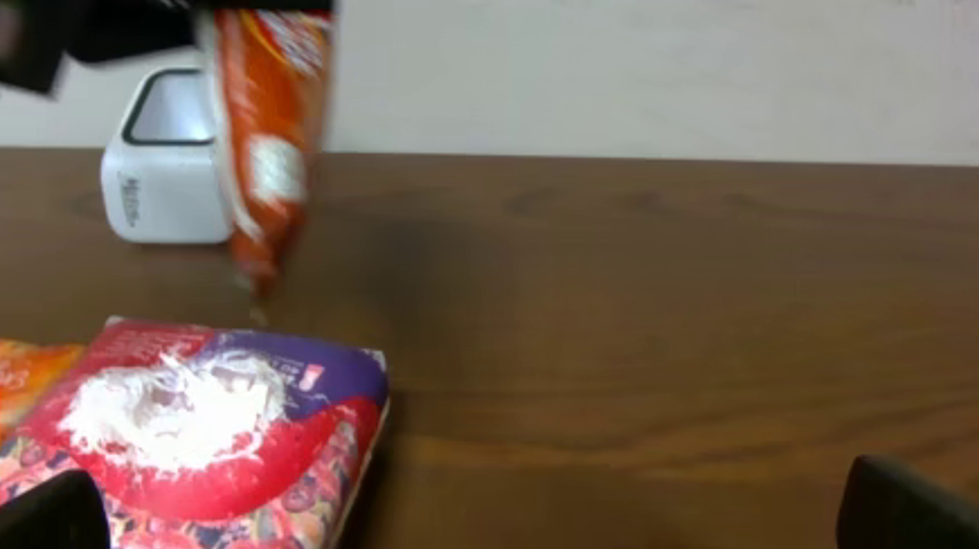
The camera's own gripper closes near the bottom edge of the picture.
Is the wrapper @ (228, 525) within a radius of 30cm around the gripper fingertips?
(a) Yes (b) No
(a) Yes
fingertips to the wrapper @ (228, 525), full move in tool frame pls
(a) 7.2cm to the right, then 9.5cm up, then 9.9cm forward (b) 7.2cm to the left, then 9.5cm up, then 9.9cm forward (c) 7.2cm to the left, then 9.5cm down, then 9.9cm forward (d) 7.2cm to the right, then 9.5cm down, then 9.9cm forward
(c) 7.2cm to the left, then 9.5cm down, then 9.9cm forward
